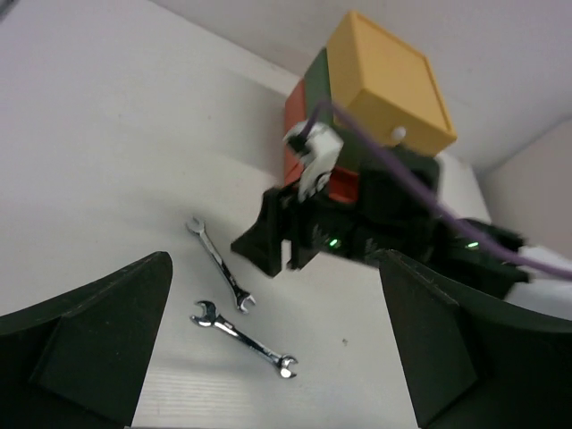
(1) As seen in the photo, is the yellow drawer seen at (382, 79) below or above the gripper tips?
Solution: above
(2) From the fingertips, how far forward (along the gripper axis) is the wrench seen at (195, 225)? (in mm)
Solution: about 213 mm
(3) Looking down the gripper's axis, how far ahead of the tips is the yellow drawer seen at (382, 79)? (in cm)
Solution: about 38 cm
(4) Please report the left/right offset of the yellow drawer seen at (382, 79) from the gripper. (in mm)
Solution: 138 mm to the right
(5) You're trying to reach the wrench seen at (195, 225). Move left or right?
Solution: left
